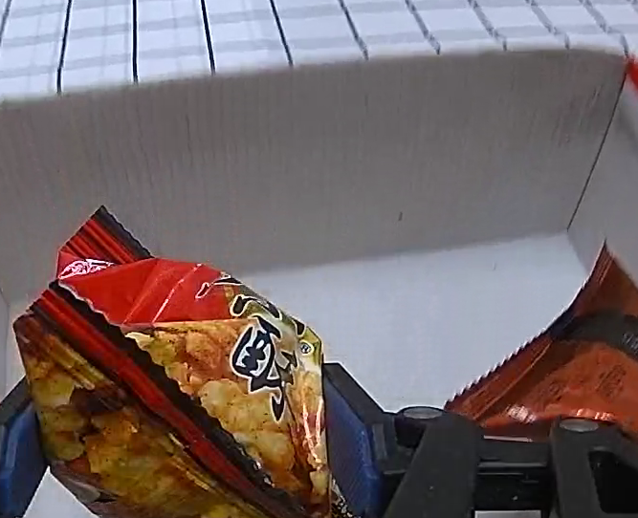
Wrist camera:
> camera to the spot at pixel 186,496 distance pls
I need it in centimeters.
~12.6 cm
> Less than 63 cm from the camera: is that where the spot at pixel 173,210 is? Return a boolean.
True
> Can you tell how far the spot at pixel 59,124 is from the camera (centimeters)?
~23.8 cm
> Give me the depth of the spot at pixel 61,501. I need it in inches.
~9.9 in
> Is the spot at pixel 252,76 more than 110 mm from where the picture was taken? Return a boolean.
True
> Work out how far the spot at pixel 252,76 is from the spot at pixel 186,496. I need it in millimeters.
~159 mm
